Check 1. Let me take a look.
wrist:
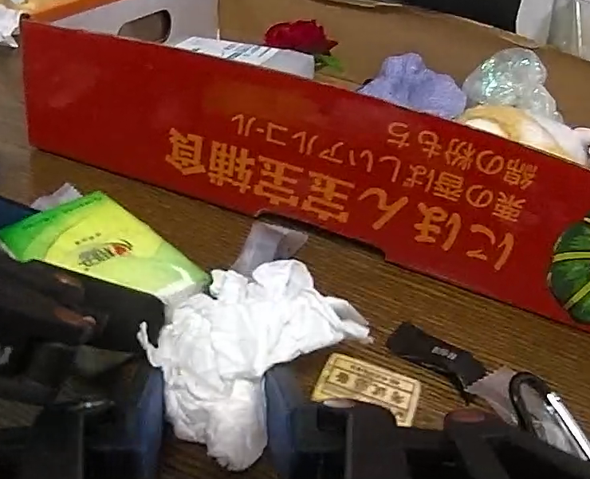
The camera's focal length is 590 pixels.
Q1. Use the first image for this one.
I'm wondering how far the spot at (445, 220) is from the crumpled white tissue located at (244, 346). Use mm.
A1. 121 millimeters

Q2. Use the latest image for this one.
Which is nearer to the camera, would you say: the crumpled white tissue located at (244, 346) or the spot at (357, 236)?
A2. the crumpled white tissue located at (244, 346)

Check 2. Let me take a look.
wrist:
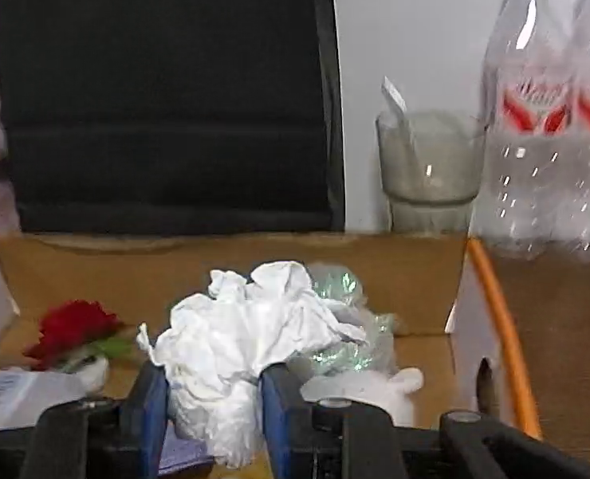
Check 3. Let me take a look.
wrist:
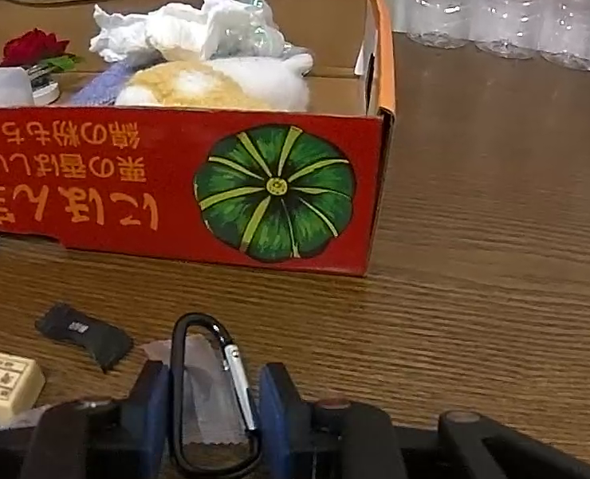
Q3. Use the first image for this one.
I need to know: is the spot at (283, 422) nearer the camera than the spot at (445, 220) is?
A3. yes

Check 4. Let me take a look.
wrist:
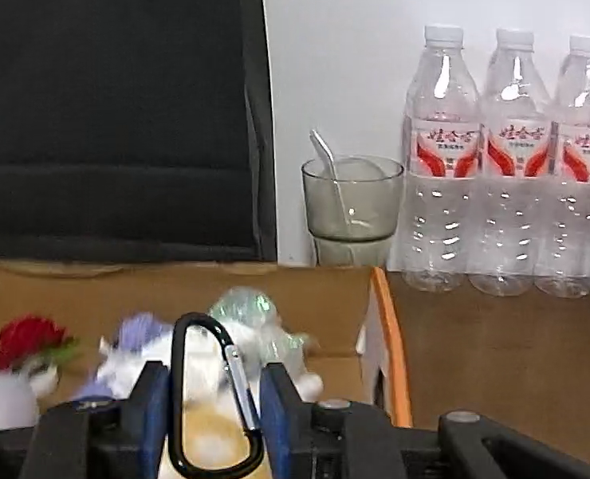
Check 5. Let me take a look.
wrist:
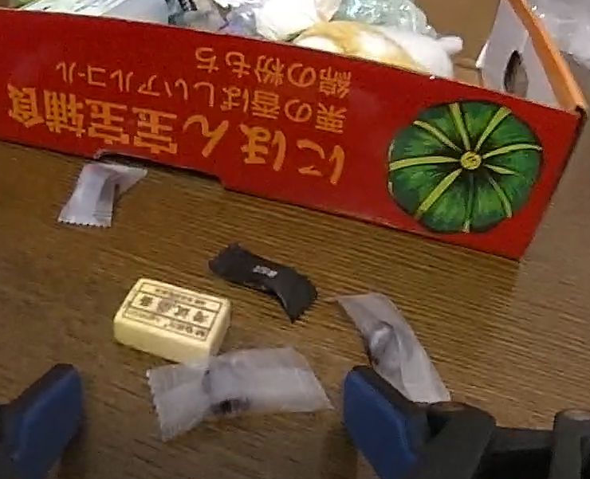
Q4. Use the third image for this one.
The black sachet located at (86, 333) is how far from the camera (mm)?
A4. 197 millimeters

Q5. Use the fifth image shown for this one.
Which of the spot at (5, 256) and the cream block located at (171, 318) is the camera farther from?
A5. the spot at (5, 256)

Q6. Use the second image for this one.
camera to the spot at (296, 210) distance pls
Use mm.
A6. 404 millimeters

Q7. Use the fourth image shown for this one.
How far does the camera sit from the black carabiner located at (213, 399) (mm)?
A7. 291 millimeters

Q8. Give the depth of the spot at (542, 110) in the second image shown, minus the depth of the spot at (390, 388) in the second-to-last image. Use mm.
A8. 114 millimeters

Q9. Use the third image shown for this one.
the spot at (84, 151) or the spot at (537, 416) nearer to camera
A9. the spot at (537, 416)

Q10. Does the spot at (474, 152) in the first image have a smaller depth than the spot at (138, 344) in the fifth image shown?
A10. no

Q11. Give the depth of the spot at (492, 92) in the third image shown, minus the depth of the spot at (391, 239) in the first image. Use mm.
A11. 172 millimeters

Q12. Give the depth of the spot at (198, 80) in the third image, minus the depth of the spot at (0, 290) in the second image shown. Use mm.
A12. -130 millimeters

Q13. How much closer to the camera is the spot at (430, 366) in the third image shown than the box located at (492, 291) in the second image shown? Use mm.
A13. 85 millimeters

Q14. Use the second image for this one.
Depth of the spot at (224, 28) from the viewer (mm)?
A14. 360 millimeters

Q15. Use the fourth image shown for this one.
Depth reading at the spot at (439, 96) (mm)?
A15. 458 millimeters

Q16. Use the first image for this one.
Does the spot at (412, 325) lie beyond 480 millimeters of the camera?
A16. no

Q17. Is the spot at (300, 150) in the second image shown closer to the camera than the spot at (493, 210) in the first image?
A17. no

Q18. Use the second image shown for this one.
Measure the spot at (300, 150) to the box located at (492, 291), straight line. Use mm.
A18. 160 millimeters

